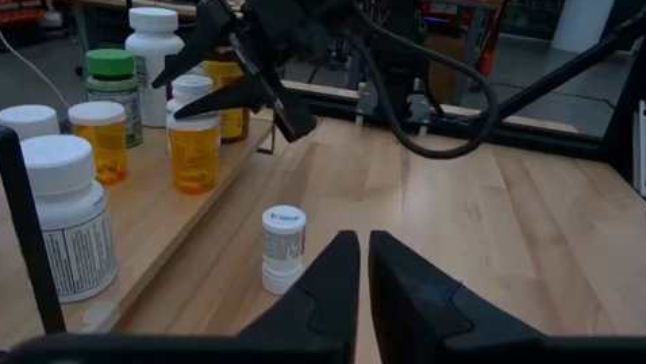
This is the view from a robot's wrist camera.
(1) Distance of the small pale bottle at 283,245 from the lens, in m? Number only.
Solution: 0.341
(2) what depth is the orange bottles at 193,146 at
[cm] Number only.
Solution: 38.8
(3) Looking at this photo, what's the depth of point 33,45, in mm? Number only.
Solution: 3799
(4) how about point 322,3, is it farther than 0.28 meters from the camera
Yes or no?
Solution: yes
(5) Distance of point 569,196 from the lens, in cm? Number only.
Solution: 57.9
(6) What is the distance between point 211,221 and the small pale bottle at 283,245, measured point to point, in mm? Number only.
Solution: 133
